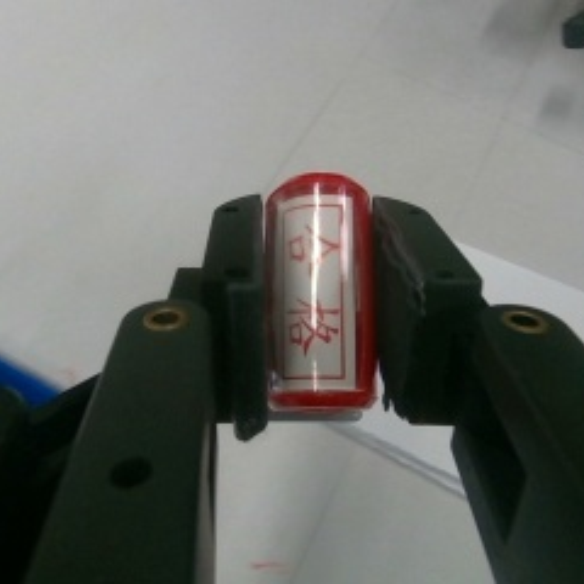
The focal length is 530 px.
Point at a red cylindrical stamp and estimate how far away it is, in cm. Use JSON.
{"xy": [319, 346], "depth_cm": 10.1}
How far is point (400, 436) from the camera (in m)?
0.212
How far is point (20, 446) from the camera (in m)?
0.063
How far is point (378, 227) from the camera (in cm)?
10.7
